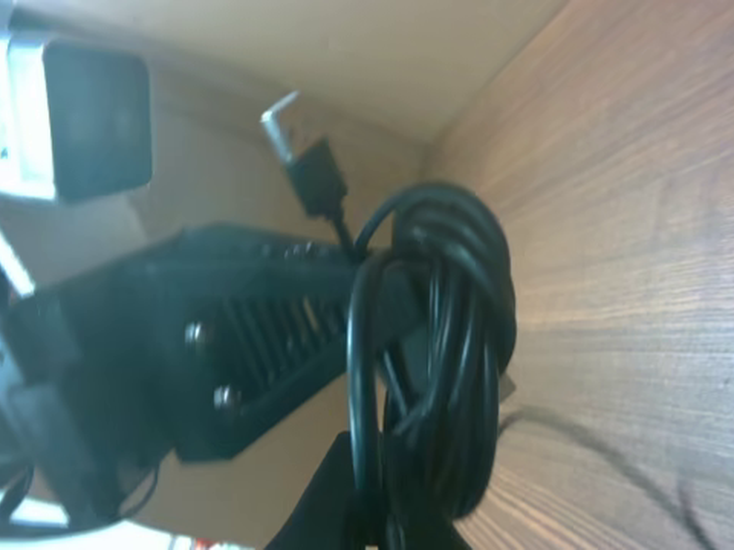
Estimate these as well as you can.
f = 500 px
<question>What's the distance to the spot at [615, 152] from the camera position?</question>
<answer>It's 0.387 meters away.</answer>
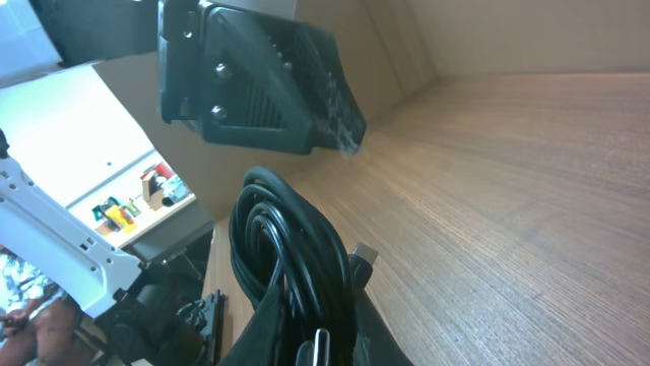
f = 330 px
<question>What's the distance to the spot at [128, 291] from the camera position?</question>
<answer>It's 0.377 meters away.</answer>
